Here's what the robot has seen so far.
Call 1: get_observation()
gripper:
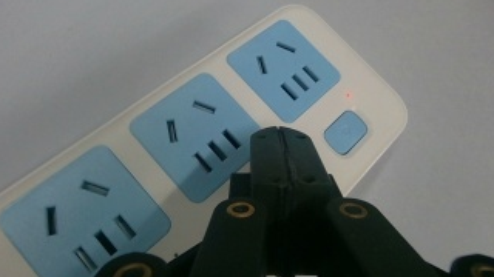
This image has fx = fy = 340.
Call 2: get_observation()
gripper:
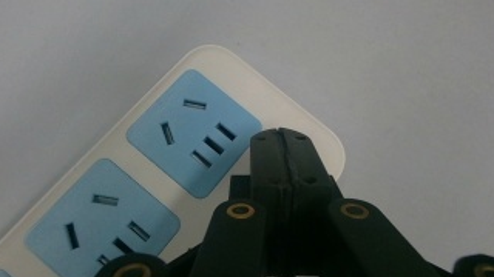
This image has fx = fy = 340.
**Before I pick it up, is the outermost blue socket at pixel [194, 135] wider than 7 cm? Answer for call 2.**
no

